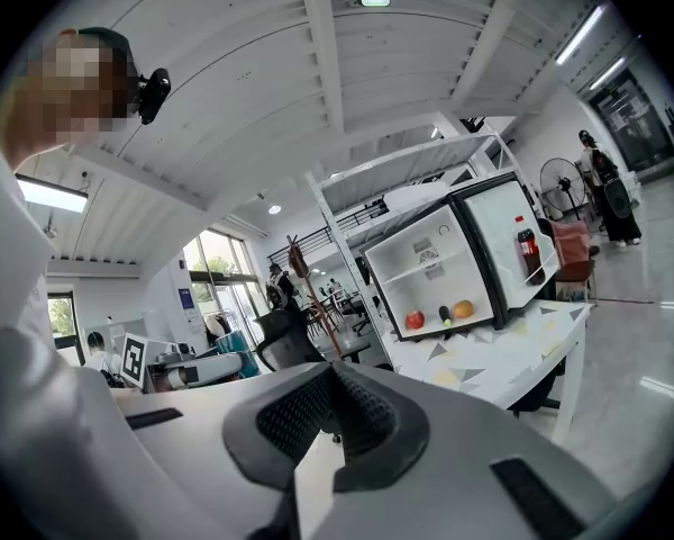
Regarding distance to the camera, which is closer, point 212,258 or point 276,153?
point 276,153

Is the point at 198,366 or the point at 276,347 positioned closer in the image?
the point at 198,366

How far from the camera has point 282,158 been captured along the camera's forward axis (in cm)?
175.9

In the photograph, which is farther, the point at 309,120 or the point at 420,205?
the point at 309,120

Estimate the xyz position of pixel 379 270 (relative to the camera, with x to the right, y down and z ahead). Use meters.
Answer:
(0.188, 0.002, 0.744)

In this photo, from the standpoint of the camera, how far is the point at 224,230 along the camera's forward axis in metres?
5.296

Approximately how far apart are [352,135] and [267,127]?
3.133 ft

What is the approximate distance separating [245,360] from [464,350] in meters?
0.613

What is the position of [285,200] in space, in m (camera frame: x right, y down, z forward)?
(-1.839, -2.523, 5.807)

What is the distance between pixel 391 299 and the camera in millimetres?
720

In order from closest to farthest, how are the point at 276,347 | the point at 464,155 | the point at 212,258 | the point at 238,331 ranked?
1. the point at 276,347
2. the point at 464,155
3. the point at 238,331
4. the point at 212,258

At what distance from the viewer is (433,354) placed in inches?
20.58

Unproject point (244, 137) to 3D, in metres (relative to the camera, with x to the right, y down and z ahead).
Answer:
(-0.937, -1.372, 1.374)

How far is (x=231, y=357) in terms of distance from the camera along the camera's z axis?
0.174 meters

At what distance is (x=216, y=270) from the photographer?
4354 mm

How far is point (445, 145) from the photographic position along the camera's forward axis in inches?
45.99

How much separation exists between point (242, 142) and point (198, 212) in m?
0.986

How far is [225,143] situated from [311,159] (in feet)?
3.163

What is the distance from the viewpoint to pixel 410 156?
1.204m

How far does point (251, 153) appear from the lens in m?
1.599

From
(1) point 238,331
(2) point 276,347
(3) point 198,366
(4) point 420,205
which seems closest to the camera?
(3) point 198,366

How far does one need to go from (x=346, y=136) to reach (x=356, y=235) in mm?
1461

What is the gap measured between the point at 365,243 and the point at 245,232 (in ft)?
19.935
